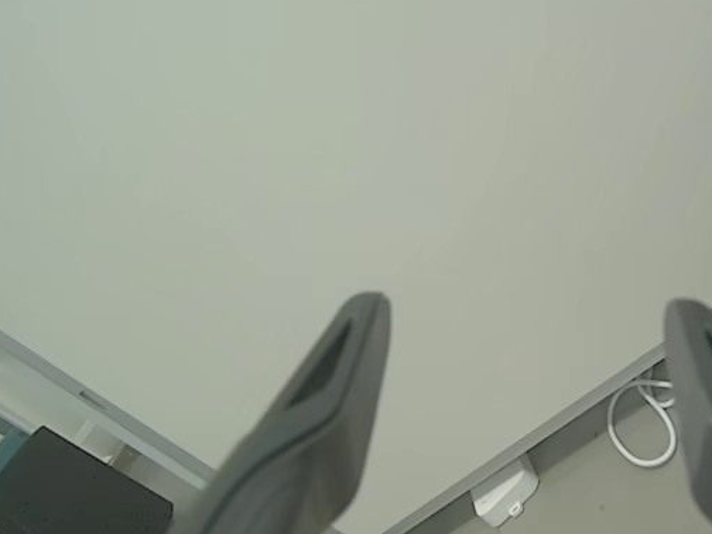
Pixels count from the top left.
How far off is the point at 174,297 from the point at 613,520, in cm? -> 56.6 centimeters
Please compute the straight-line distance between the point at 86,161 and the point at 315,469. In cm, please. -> 76.1 centimeters
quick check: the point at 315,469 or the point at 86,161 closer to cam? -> the point at 315,469
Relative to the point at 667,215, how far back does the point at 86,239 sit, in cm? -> 15.6 centimeters
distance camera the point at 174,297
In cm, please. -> 85.7 centimeters
